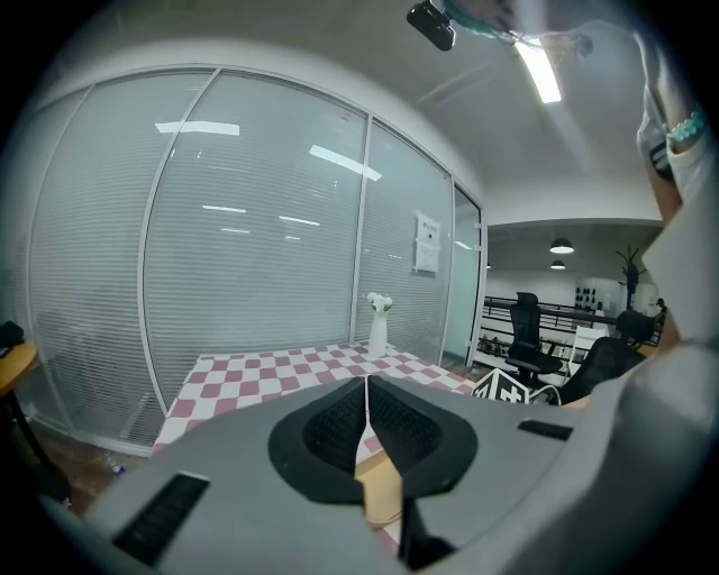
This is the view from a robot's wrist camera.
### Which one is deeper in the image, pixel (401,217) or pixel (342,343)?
pixel (401,217)

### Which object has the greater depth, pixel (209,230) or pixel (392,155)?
pixel (392,155)

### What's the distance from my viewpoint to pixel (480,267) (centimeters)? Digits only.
207.6

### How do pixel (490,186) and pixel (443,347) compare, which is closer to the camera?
pixel (443,347)

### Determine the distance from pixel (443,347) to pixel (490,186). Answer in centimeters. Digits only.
252.8

